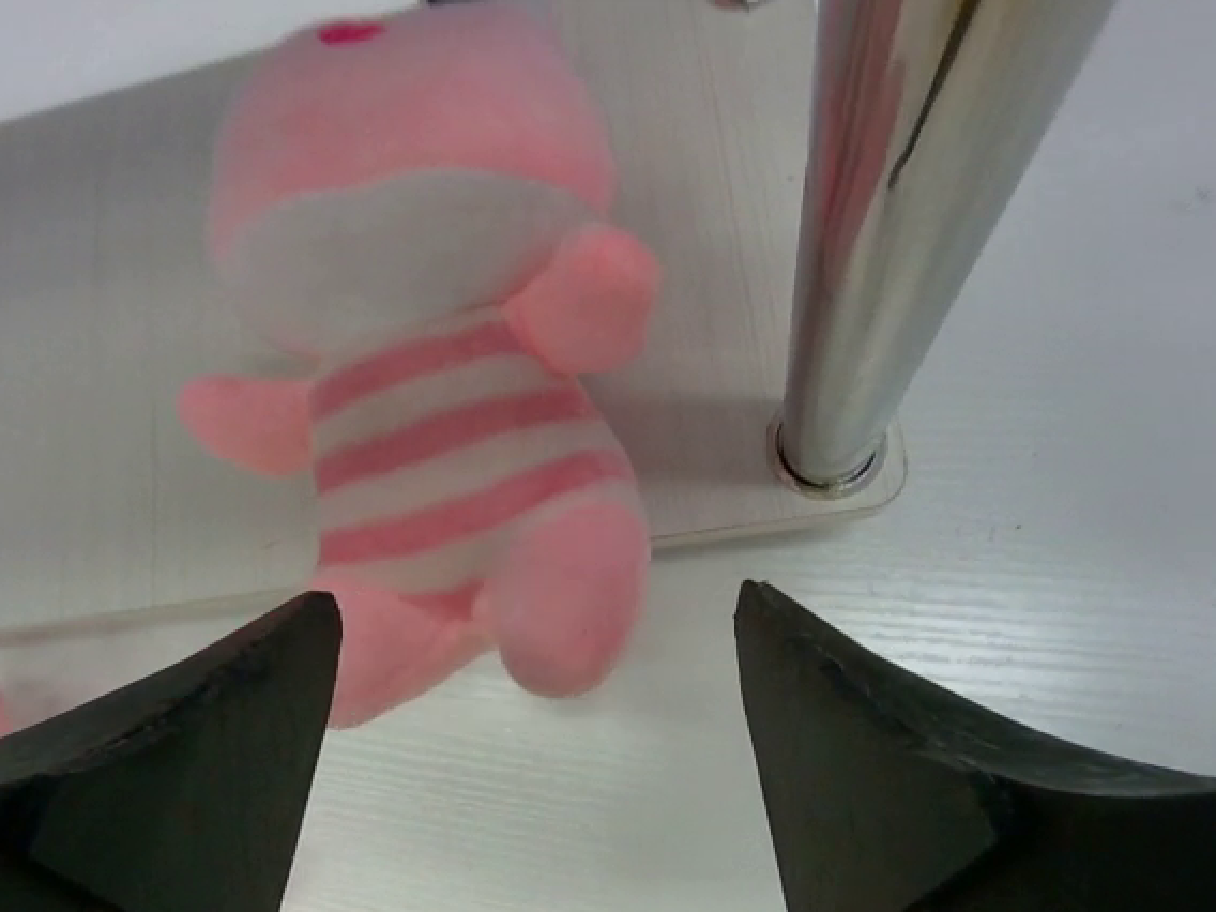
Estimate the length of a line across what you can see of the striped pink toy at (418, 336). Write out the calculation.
True size ~ 14.6 cm
Endpoints: (375, 19), (463, 662)
Apparent size = sqrt((463 - 375)**2 + (662 - 19)**2) = 649 px
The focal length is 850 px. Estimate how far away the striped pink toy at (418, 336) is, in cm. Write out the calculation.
Distance = focal length * true size / apparent size = 850 * 14.6 / 649 = 19.1 cm
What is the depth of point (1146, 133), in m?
0.290
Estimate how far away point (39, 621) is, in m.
0.273
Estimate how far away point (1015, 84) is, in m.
0.077
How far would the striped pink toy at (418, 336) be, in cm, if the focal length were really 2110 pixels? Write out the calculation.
Distance = focal length * true size / apparent size = 2110 * 14.6 / 649 = 47.5 cm
